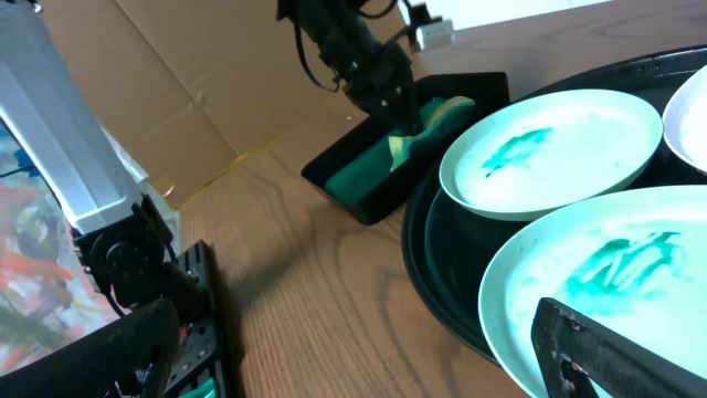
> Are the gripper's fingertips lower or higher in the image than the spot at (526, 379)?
The gripper's fingertips are higher in the image.
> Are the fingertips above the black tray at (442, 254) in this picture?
No.
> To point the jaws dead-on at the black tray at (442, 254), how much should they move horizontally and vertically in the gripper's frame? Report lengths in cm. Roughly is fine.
It's 8 centimeters right and 11 centimeters down in the gripper's frame.
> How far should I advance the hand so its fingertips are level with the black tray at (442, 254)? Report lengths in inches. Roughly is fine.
8 inches forward.
